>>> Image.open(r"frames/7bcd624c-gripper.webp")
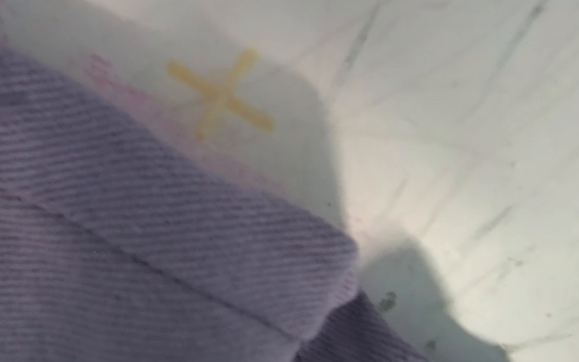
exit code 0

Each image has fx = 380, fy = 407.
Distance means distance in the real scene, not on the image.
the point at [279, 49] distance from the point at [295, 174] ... 1.0in
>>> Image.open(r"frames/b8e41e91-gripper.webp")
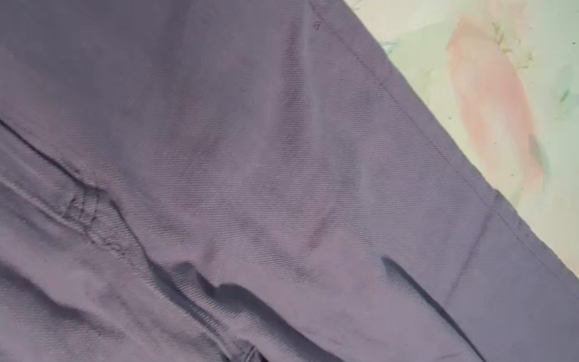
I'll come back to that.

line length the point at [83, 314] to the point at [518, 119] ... 15.9in
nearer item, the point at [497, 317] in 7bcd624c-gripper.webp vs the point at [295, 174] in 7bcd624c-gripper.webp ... the point at [295, 174] in 7bcd624c-gripper.webp
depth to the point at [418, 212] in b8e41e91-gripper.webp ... 13.9in
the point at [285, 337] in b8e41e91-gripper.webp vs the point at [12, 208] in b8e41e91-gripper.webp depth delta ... 4.4in
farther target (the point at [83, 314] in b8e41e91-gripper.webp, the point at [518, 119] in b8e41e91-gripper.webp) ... the point at [518, 119] in b8e41e91-gripper.webp
